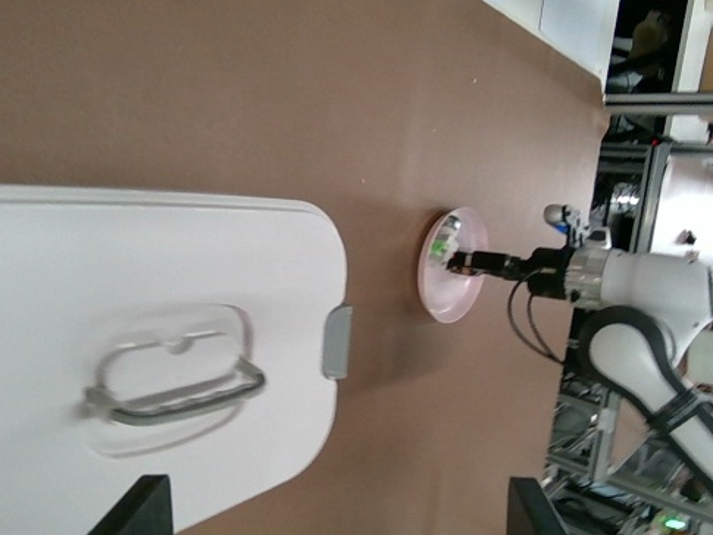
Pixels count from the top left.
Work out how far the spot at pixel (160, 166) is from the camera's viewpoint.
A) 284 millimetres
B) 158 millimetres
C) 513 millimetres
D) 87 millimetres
C
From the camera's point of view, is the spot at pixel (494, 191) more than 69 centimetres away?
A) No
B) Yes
B
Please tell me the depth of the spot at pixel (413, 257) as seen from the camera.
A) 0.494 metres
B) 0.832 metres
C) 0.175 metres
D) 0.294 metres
B
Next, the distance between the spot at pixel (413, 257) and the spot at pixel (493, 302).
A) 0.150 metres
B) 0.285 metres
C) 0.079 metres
B
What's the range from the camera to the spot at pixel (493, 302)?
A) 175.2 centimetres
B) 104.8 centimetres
B
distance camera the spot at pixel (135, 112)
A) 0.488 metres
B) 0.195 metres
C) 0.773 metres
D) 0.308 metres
A
